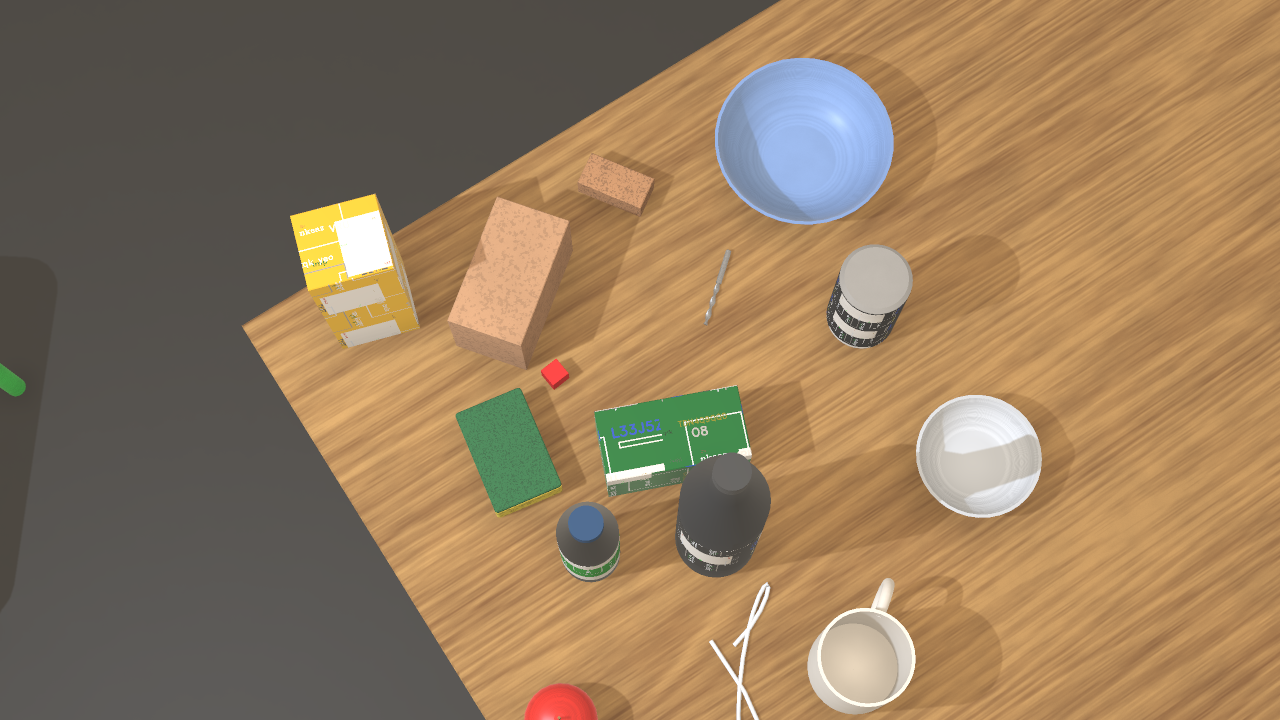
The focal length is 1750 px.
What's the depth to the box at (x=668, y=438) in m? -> 1.59
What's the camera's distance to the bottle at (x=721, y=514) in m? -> 1.41
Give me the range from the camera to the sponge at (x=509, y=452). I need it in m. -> 1.62
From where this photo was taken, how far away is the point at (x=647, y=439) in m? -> 1.59
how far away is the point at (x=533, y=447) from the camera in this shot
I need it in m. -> 1.63
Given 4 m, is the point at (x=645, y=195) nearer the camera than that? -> yes
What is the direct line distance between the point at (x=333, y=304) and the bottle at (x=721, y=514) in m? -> 0.41
